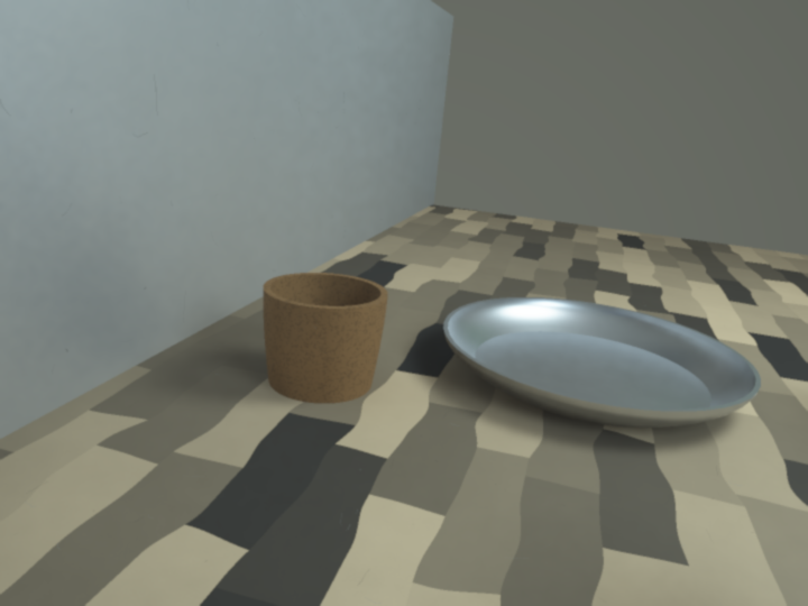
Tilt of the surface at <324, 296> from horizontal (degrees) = 87°
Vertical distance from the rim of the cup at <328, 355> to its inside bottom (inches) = 2.4 inches
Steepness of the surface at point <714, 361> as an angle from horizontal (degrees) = 43°
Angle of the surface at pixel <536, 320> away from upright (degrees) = 54°
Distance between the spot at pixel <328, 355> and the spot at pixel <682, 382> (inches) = 10.8 inches
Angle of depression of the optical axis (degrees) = 17°
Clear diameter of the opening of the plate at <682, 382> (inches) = 8.7 inches
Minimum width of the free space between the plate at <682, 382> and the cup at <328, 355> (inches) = 2.1 inches
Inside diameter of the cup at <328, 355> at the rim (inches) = 2.8 inches
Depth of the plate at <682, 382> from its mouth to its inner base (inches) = 0.9 inches
